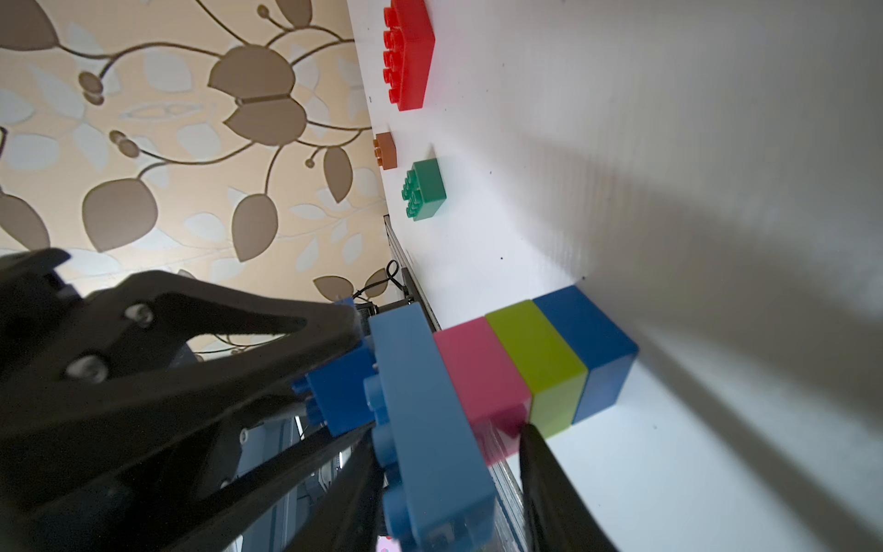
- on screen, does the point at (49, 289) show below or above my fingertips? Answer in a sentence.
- In the photo, the point at (49, 289) is above the fingertips.
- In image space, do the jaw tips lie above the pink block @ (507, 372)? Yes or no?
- No.
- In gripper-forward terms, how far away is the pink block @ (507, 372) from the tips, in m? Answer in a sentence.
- The approach-axis offset between the TCP and the pink block @ (507, 372) is 0.006m.
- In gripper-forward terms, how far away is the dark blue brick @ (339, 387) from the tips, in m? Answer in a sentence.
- The approach-axis offset between the TCP and the dark blue brick @ (339, 387) is 0.019m.
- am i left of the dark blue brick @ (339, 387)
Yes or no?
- No.
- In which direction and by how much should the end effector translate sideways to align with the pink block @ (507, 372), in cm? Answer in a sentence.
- The left/right displacement of the pink block @ (507, 372) relative to the tool tip is 1.7cm right.
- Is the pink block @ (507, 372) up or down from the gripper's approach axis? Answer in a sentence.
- In the end effector's frame, pointing straight at the pink block @ (507, 372) requires the gripper to move up.
